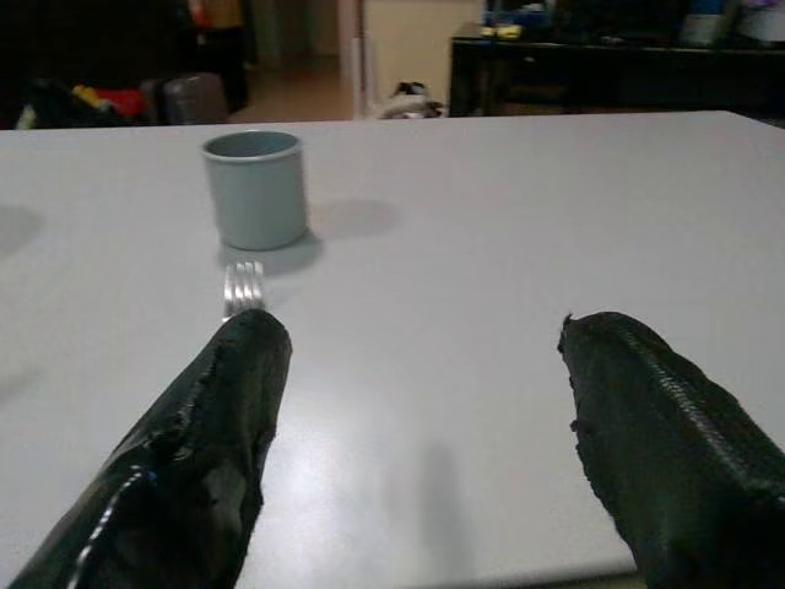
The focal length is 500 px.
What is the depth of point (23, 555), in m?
0.191
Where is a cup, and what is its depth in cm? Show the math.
Position in the image: (254, 189)
Endpoints: (211, 195), (304, 186)
Size in pixels = √((304 − 211)² + (195 − 186)²) = 93 px
True size ≈ 7.1 cm
Distance from the camera = focal length × true size ÷ size in pixels = 500 × 7.1 ÷ 93 = 38.2 cm
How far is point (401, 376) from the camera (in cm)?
27.6
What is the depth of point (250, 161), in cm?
35.5
